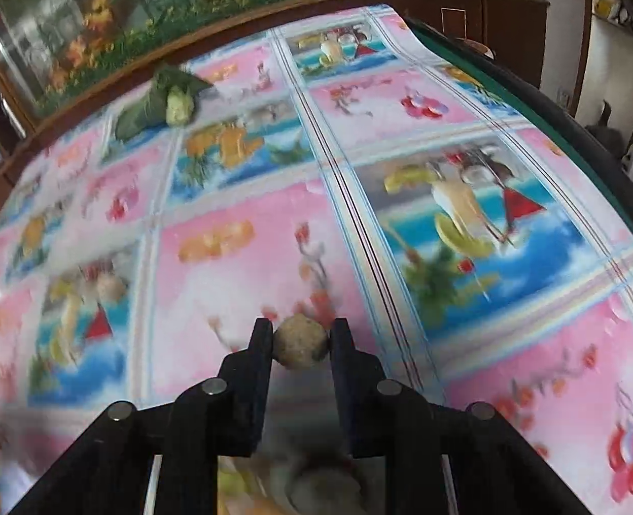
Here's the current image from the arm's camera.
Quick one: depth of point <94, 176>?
about 31.2 cm
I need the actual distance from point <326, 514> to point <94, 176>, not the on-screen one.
about 41.3 cm
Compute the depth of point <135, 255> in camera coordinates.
about 20.8 cm
